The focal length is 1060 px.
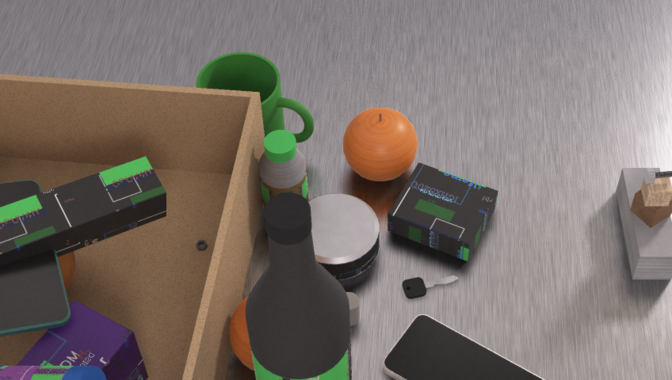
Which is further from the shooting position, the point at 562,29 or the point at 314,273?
the point at 562,29

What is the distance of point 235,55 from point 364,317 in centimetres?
30.5

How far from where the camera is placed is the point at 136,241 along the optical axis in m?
1.040

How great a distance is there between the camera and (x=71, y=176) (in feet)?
3.598

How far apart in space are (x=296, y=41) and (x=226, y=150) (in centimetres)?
21.6

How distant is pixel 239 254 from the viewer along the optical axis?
3.170ft

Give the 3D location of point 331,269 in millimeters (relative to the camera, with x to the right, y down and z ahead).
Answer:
(-4, 74, 990)

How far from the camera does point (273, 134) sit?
0.992 metres

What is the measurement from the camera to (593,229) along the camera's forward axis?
3.408 feet

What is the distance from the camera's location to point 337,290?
756mm

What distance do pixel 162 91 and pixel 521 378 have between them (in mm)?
426

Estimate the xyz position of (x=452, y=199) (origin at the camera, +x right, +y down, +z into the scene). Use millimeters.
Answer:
(113, 10, 1031)

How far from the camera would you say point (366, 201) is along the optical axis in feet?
3.506

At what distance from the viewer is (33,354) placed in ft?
2.863

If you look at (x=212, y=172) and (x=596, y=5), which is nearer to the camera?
(x=212, y=172)

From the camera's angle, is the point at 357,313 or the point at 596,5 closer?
the point at 357,313

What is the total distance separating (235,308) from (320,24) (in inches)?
16.27
